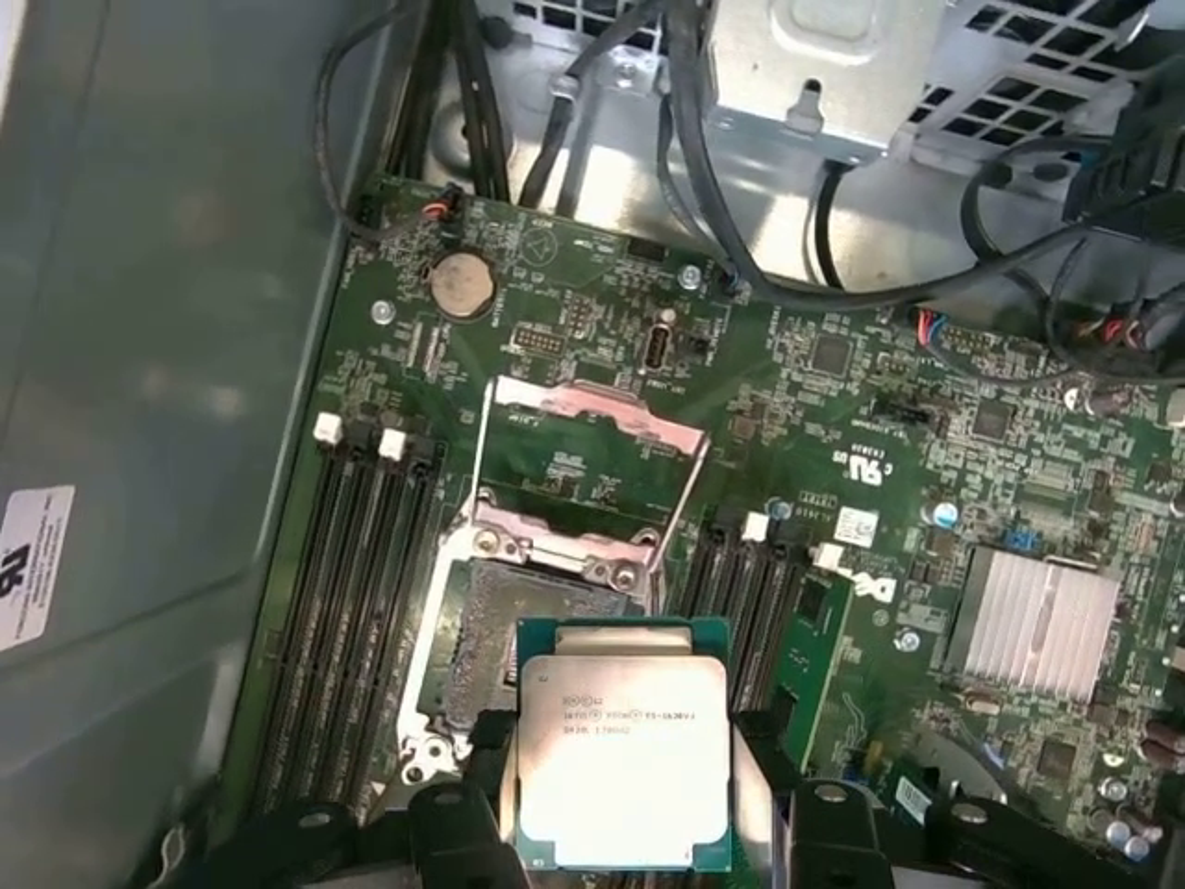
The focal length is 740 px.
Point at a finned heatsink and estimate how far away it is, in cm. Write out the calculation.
Position in the image: (1034, 619)
Opposite edges: (960, 607), (1104, 643)
Span in pixels = √((1104 − 960)² + (643 − 607)²) = 148 px
Physical span ≈ 4.6 cm
Distance = focal length × physical span / span in pixels = 740 × 4.6 / 148 = 23.0 cm
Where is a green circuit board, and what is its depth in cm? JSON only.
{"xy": [797, 397], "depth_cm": 24.3}
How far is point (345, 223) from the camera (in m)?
0.214
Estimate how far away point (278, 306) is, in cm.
20.6
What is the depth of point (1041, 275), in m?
0.245
